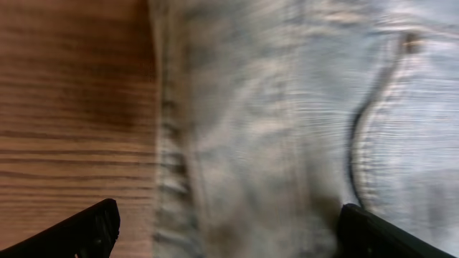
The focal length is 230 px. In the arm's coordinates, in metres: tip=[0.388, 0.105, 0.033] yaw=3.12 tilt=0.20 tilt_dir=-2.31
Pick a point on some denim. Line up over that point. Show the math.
Denim: pixel (308, 84)
Going straight down, the gripper lands at: (219, 167)
Offset right in the picture ≈ 0.049 m
Offset up in the picture ≈ 0.046 m
Picture right, in the arm's axes = (cos(yaw), sin(yaw)) = (cos(3.12), sin(3.12)) = (-1.000, 0.022)
Picture up, in the arm's axes = (-sin(yaw), cos(yaw)) = (-0.022, -1.000)
Move = offset right · picture right + offset up · picture up = 0.049 · (-1.000, 0.022) + 0.046 · (-0.022, -1.000) = (-0.050, -0.045) m
New position = tip + move = (0.388, 0.105) + (-0.050, -0.045) = (0.338, 0.060) m
Distance to move = √((-0.050)² + (-0.045)²) = 0.067 m
Already lined up (within 0.02 m)? 0.067 ≥ 0.02, so no
